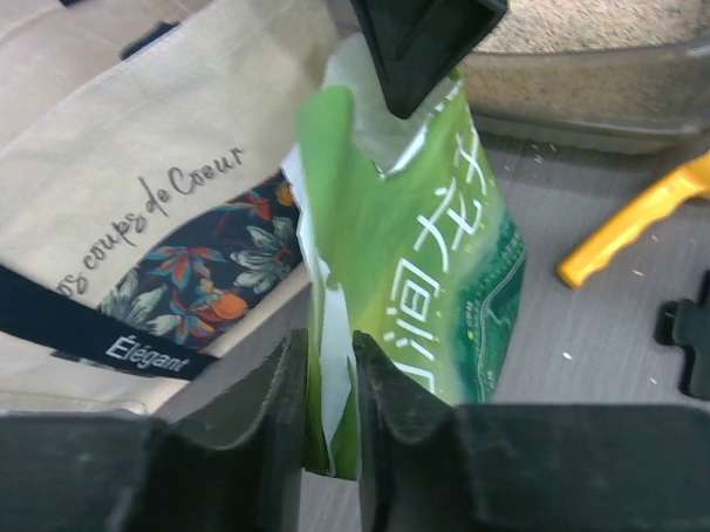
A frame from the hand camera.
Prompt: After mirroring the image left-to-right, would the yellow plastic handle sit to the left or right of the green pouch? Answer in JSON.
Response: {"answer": "left"}

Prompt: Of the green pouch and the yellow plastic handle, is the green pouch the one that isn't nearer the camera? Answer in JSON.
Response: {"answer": "no"}

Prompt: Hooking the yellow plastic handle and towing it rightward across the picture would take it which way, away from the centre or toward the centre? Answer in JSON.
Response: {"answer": "away from the centre"}

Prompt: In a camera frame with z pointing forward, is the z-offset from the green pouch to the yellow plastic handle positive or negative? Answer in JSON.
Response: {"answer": "positive"}

